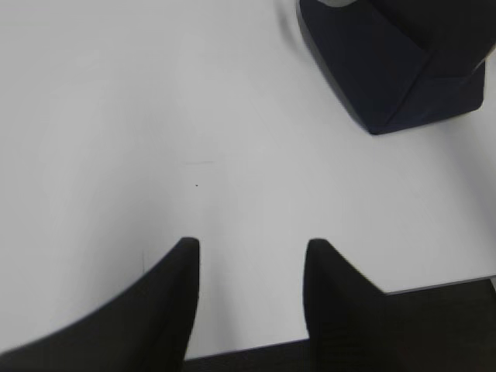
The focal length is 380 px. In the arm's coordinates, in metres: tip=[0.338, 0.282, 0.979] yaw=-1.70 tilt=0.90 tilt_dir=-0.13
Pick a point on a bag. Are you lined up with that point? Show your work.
Bag: pixel (394, 61)
Going straight down, the gripper lands at: (250, 350)
Error right in the picture ≈ 0.131 m
Error up in the picture ≈ 0.237 m
Picture right, in the arm's axes = (cos(yaw), sin(yaw)) = (cos(-1.70), sin(-1.70)) = (-0.129, -0.992)
Picture up, in the arm's axes = (-sin(yaw), cos(yaw)) = (0.992, -0.129)
Move = error right × picture right + error up × picture up = 0.131 × (-0.129, -0.992) + 0.237 × (0.992, -0.129) = (0.218, -0.161) m
New position = tip + move = (0.338, 0.282) + (0.218, -0.161) = (0.556, 0.121) m
Distance to move = √(0.218² + (-0.161)²) = 0.271 m
Lined up (within 0.02 m)? 0.271 ≥ 0.02, so no
